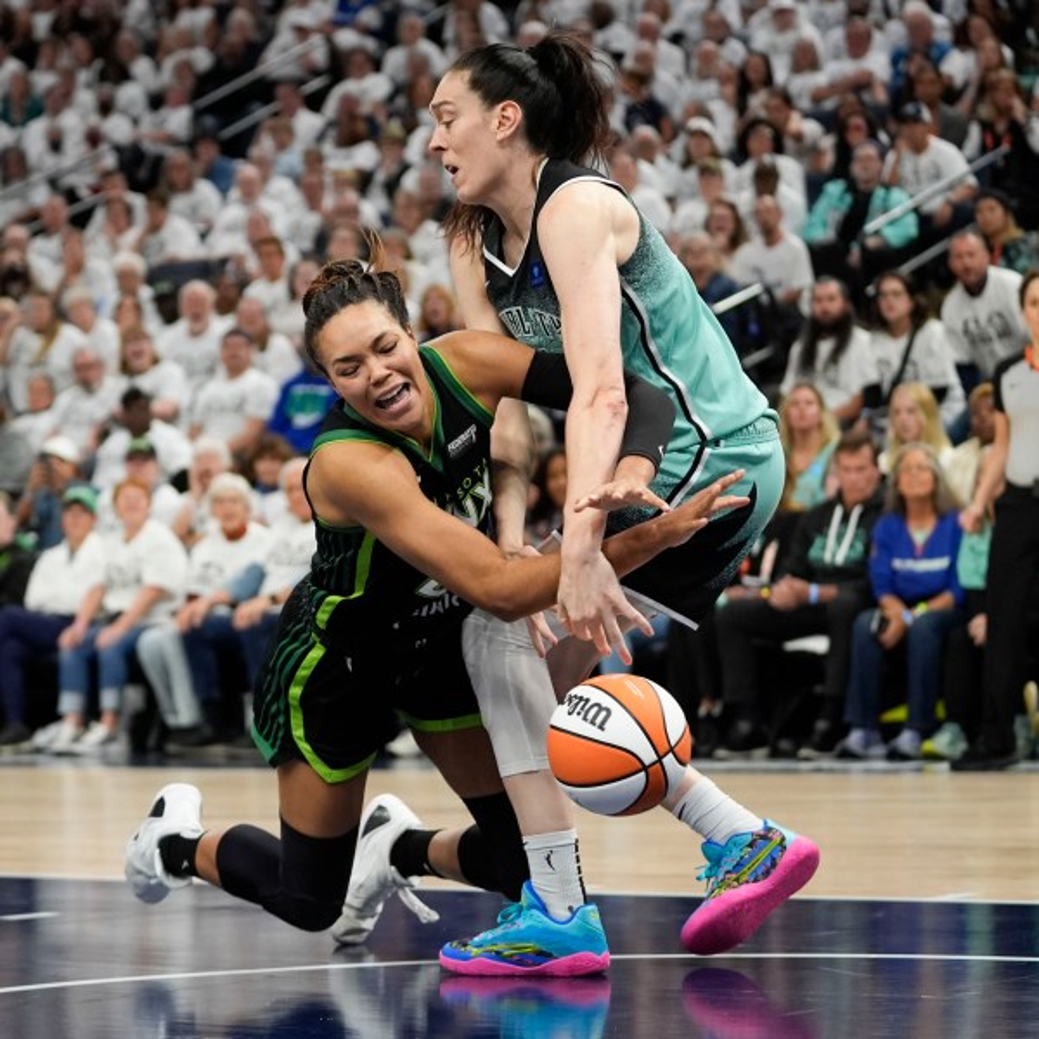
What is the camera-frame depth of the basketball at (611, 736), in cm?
416.4
